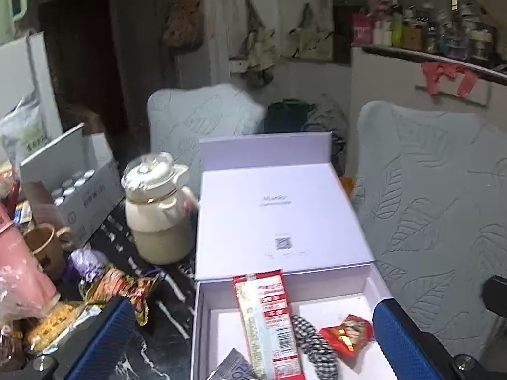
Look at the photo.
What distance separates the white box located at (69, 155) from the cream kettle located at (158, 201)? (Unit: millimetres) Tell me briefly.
303mm
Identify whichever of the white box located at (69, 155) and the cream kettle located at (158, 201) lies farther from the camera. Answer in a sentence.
I think the white box.
